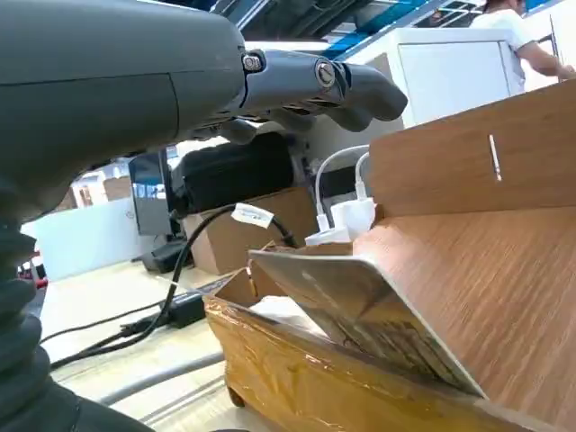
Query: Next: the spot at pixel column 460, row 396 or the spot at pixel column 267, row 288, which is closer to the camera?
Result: The spot at pixel column 460, row 396
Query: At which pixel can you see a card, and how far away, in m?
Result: column 363, row 311, 0.102 m
